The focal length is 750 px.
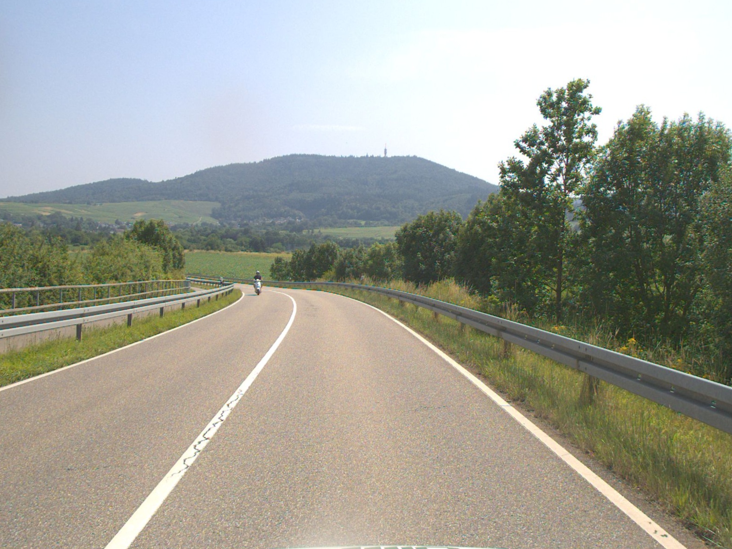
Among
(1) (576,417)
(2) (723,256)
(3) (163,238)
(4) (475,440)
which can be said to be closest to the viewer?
(4) (475,440)

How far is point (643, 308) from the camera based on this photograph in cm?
1808

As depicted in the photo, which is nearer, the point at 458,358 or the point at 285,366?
the point at 285,366

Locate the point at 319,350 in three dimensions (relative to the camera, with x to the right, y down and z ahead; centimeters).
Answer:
(-89, 139, 1430)

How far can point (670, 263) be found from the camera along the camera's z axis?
54.9 ft

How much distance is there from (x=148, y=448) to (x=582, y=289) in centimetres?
1629

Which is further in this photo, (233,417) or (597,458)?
(233,417)

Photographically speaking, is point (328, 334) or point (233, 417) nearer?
point (233, 417)

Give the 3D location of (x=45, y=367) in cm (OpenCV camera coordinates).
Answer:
(-494, 137, 1150)

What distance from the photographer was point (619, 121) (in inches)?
750

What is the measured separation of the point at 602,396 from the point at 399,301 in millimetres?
20262

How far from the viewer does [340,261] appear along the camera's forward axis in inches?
3119

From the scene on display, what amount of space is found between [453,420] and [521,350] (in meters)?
5.46

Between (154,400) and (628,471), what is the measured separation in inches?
212

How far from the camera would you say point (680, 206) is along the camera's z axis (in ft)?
56.5

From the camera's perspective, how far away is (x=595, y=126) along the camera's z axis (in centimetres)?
2038

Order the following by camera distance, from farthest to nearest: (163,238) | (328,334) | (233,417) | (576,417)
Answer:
(163,238)
(328,334)
(233,417)
(576,417)

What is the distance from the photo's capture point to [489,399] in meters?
8.70

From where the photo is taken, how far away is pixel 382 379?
1033cm

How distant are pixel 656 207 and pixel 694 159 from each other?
1.83 m

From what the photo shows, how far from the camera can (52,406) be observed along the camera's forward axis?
27.1 ft

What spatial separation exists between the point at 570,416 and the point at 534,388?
159 cm

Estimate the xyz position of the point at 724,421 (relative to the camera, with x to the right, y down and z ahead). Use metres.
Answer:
(2.51, 0.98, 5.26)
